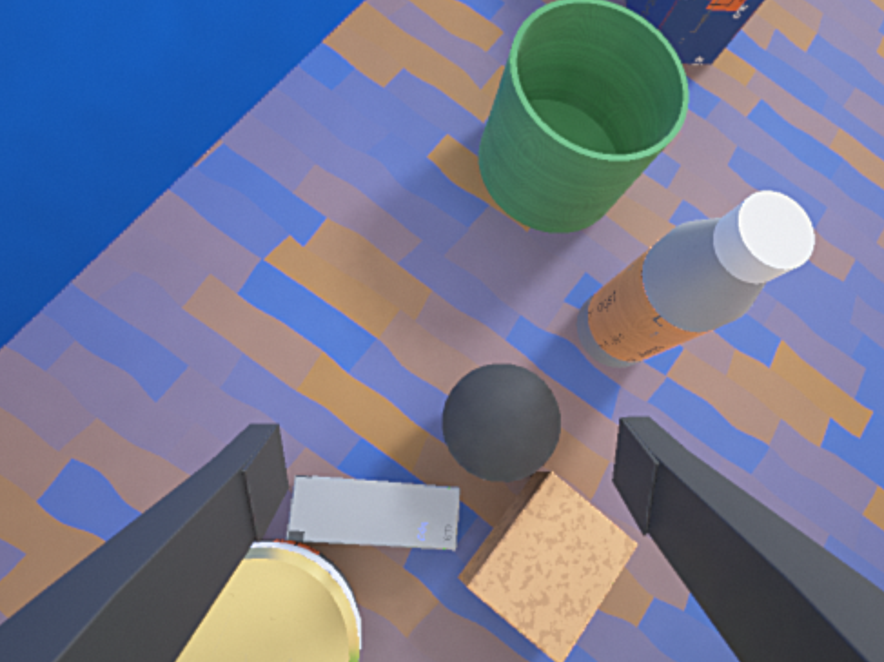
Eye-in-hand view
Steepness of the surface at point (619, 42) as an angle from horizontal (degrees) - 90 degrees
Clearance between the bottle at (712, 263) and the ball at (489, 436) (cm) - 4.7 cm
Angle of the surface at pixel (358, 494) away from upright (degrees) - 90 degrees
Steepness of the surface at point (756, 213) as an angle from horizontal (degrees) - 0 degrees
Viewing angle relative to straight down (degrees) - 19 degrees
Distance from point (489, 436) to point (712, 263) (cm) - 11.0 cm
